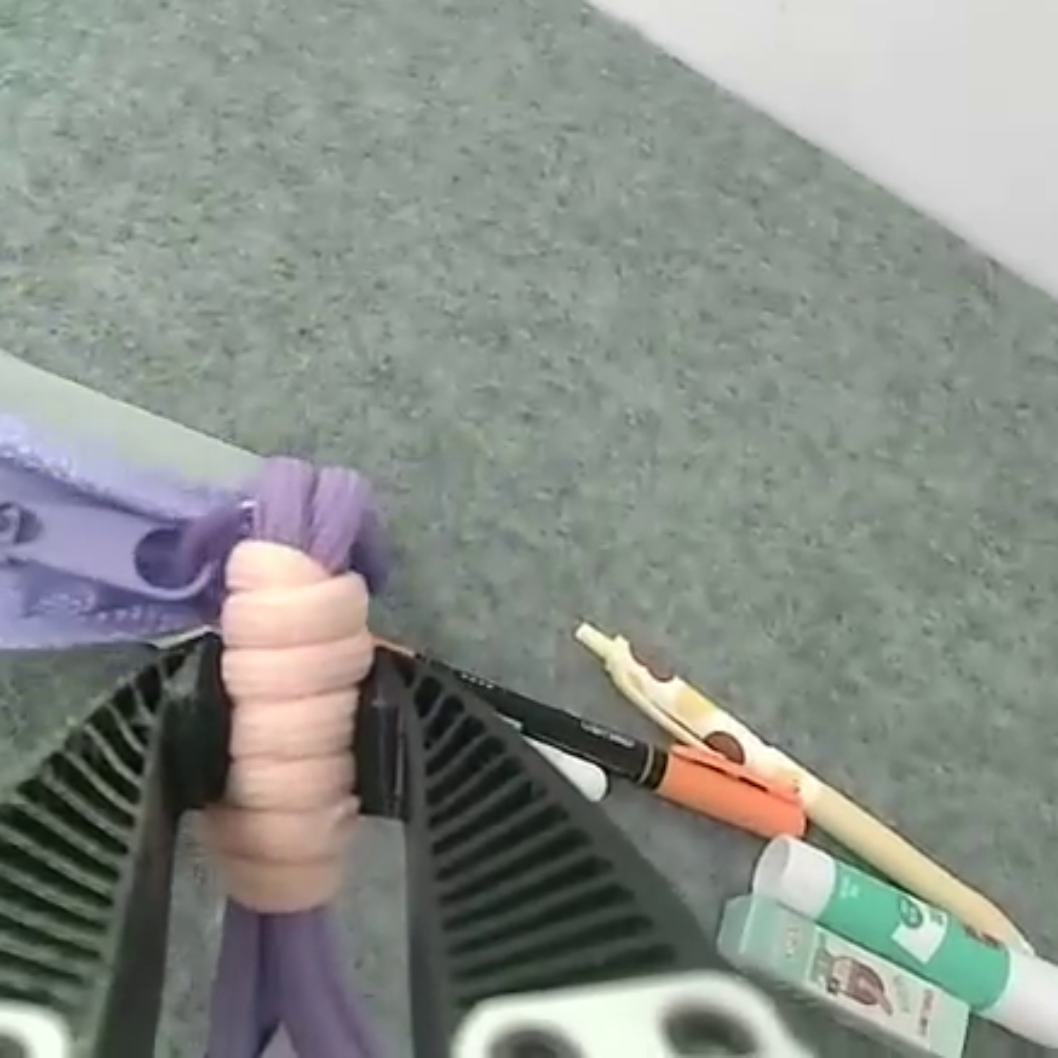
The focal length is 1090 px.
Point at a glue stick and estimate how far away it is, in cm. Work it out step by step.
Location: (1018, 991)
Endpoints: (908, 966), (937, 908)
Span in pixels = √((937 - 908)² + (966 - 908)²) = 65 px
Physical span ≈ 1.7 cm
Depth = focal length · physical span / span in pixels = 1090 · 1.7 / 65 = 28.5 cm
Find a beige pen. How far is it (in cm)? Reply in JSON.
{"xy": [657, 693], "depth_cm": 30.2}
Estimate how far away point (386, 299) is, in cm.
35.6
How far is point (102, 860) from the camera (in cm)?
9.2
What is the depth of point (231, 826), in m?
0.124
